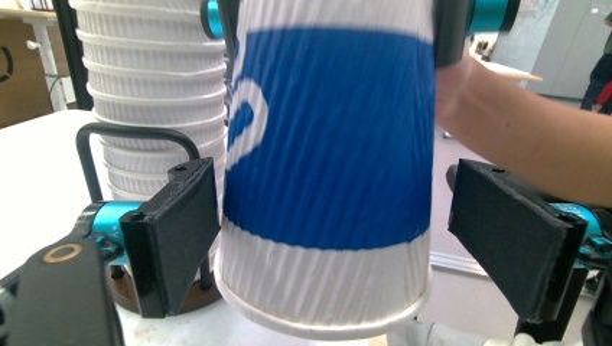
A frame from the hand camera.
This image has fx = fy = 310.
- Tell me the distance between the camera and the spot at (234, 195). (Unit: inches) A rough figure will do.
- ~3 inches
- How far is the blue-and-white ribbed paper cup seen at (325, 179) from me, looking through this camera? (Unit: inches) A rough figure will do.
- ~3 inches
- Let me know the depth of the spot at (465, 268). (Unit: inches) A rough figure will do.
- ~42 inches
